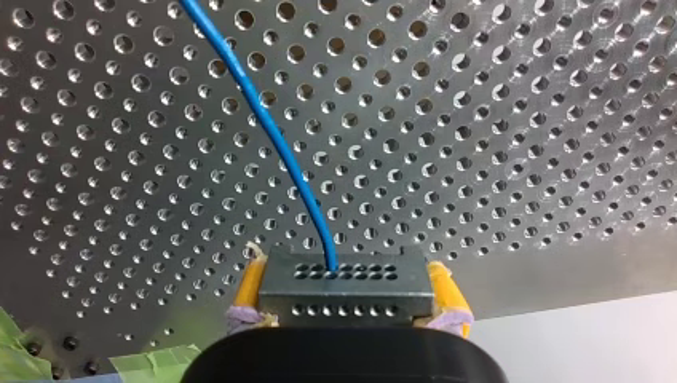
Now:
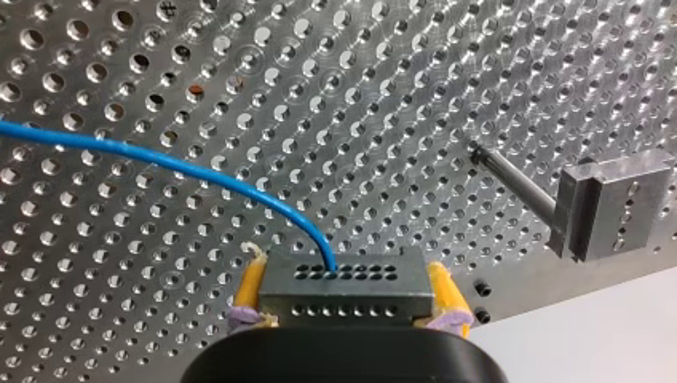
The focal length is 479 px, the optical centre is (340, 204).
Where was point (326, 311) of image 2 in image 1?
moved
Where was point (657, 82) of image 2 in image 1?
out of view
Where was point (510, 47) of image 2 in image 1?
out of view
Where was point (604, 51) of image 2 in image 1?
out of view
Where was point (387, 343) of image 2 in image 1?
on the gripper
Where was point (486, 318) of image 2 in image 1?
out of view
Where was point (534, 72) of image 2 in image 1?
out of view
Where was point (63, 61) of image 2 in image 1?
out of view
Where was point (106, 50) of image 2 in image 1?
out of view
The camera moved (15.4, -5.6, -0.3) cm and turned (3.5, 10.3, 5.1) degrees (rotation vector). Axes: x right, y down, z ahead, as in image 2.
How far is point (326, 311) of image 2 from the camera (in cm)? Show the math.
Same point in image 1: it moved, so can't triangulate
Estimated depth: about 11.3 cm
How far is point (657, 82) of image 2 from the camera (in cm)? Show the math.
Same point in image 1: out of view, so can't triangulate
Estimated depth: about 30.5 cm
